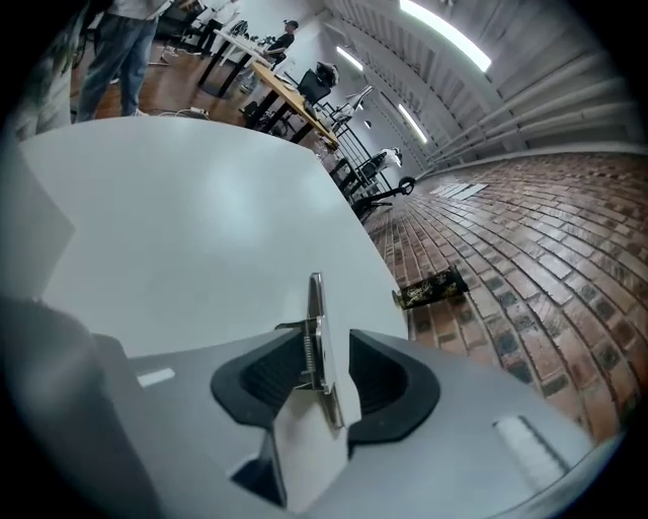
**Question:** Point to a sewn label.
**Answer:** not in frame

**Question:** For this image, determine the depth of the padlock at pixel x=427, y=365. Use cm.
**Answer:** not in the image

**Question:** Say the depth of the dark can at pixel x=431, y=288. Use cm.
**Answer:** 36.4

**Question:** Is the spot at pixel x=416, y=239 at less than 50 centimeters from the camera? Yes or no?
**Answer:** no

